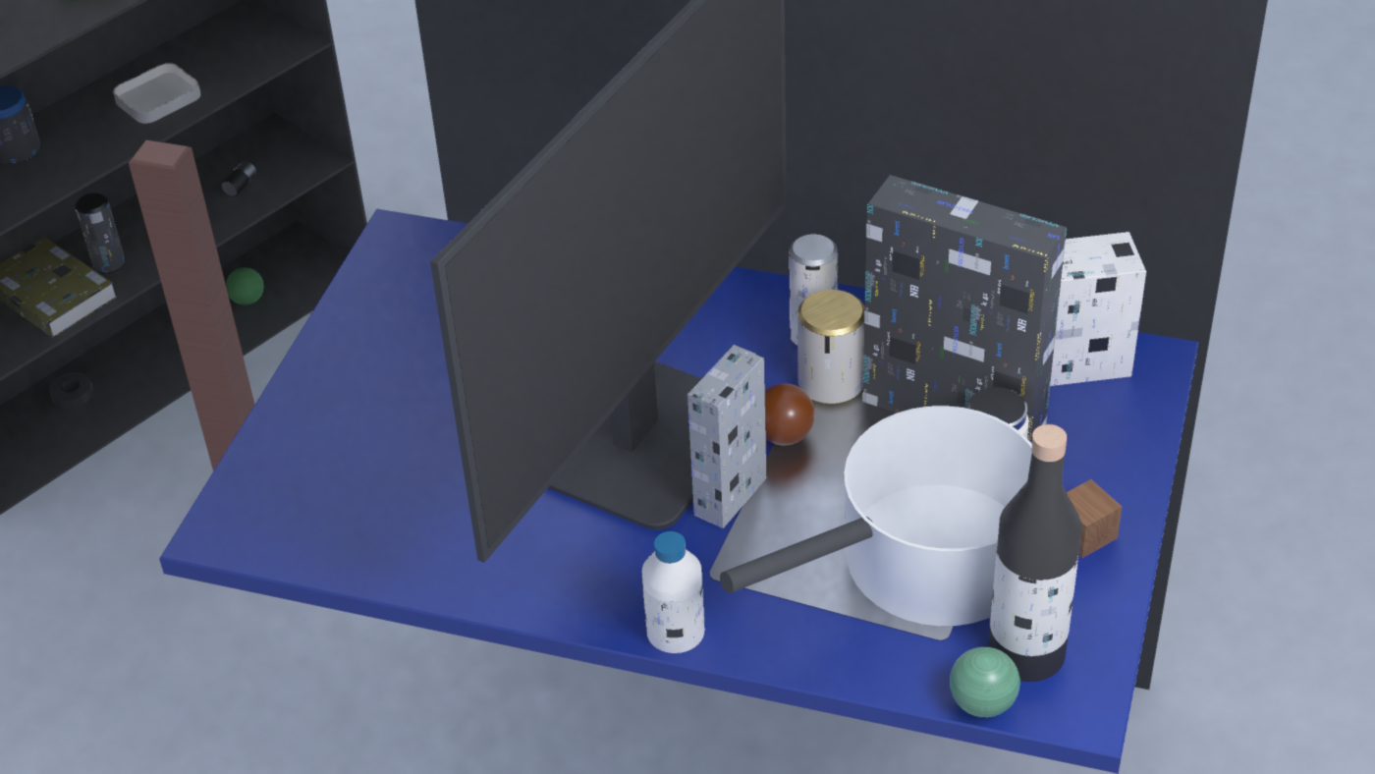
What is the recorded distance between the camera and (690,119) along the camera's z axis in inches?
85.94

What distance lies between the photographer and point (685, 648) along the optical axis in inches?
84.97

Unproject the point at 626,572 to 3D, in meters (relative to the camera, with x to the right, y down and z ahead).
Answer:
(-0.063, 0.191, 2.240)

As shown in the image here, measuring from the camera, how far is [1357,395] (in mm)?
3641

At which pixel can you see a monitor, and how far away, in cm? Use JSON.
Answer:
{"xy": [612, 274], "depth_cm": 214.2}

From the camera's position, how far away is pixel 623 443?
7.710ft

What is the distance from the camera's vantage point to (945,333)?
7.460 feet

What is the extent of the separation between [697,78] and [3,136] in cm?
161.7

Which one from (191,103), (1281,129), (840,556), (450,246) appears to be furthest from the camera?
(1281,129)

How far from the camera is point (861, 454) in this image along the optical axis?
221.6 cm

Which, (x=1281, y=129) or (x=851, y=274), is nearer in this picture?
(x=851, y=274)

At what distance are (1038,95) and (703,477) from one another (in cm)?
66.5

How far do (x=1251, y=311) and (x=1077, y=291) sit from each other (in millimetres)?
1587

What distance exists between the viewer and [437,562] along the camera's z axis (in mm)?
2261

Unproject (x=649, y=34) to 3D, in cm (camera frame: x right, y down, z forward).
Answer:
(-4.6, -43.0, 265.3)

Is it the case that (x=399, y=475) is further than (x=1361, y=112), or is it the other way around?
(x=1361, y=112)

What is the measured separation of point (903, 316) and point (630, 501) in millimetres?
348

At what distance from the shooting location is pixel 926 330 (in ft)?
7.50
